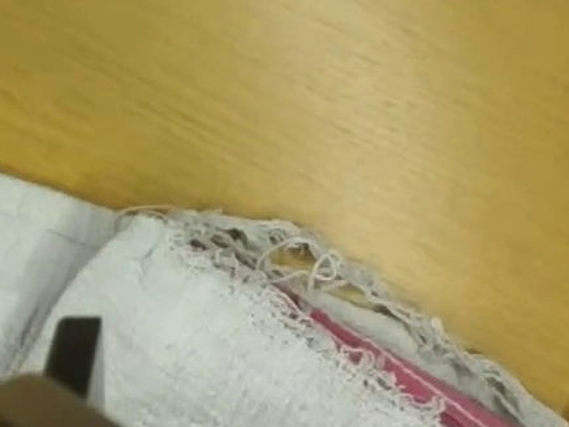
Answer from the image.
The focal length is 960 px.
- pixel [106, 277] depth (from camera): 287 millimetres
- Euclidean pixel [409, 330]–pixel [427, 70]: 88 millimetres
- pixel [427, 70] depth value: 326 millimetres
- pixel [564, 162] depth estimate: 343 millimetres
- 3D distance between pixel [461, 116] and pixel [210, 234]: 97 millimetres
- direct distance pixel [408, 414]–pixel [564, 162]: 103 millimetres
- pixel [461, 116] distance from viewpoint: 331 millimetres
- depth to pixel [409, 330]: 332 millimetres
